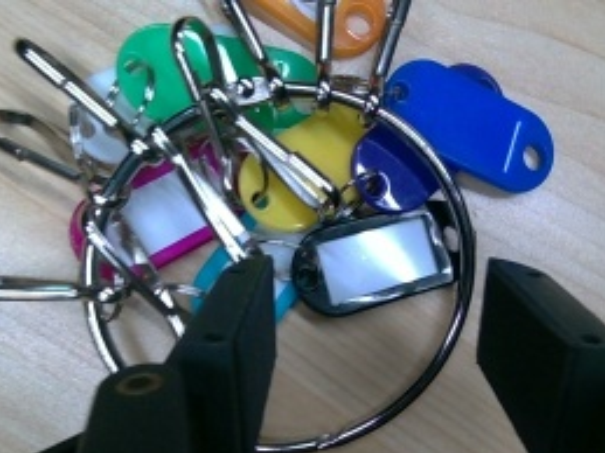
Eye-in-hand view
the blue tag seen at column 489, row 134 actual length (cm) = 5
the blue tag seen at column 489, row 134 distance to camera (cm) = 12
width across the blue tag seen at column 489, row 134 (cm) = 2
